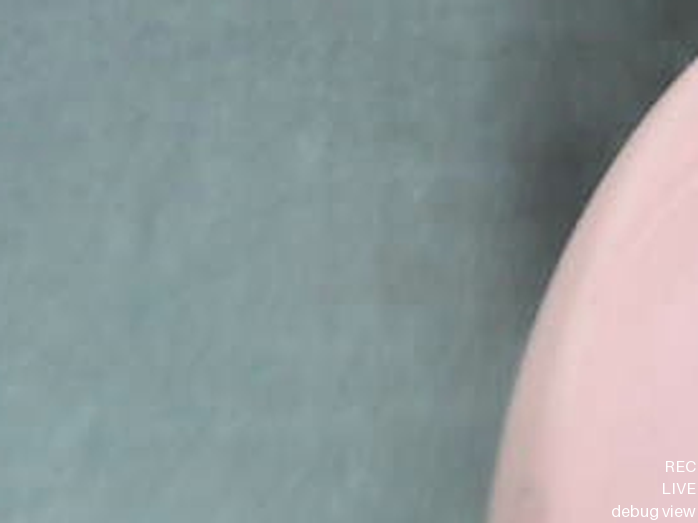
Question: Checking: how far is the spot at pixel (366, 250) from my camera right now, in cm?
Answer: approx. 38.1 cm

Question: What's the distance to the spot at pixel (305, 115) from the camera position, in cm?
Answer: approx. 39.7 cm

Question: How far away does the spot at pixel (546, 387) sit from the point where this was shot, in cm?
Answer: approx. 14.8 cm

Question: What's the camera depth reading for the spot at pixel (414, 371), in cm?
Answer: approx. 36.8 cm

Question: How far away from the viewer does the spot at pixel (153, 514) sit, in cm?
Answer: approx. 37.6 cm

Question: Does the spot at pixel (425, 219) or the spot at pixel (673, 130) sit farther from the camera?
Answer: the spot at pixel (425, 219)

